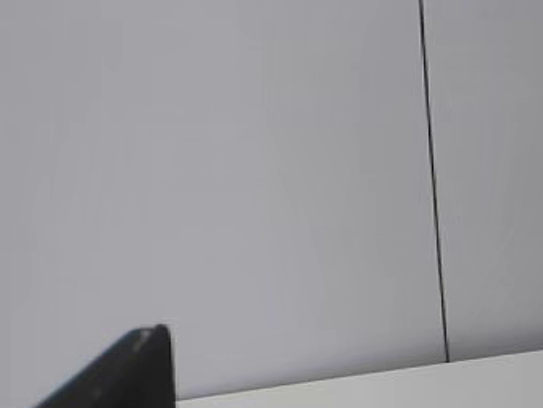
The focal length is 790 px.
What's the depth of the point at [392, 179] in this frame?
0.59 metres
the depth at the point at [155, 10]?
0.55 metres
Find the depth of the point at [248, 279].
0.63 metres
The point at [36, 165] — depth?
0.59 metres
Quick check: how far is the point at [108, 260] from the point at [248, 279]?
0.11 metres
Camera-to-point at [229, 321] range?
0.64 metres
